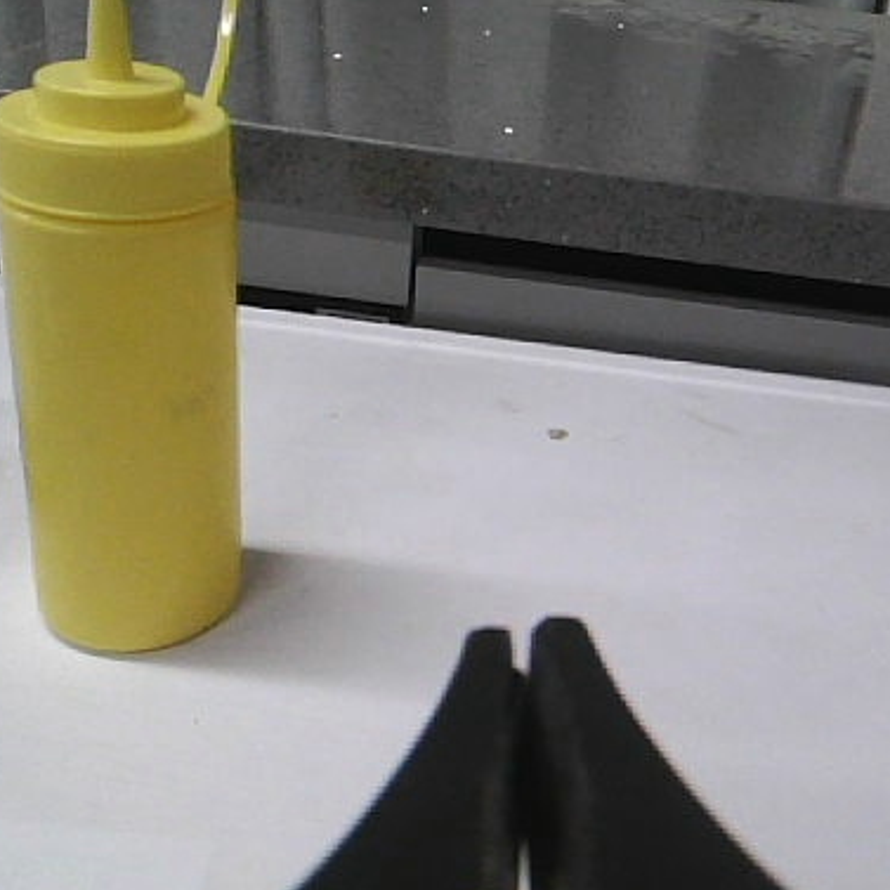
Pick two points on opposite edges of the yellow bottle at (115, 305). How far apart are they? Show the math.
True span ≈ 18.5 cm
Endpoints: (102, 650), (127, 16)
Span in the image = √((127 - 102)² + (650 - 16)²) = 634 px
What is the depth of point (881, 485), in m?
0.500
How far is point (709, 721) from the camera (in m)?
0.362
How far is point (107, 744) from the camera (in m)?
0.327
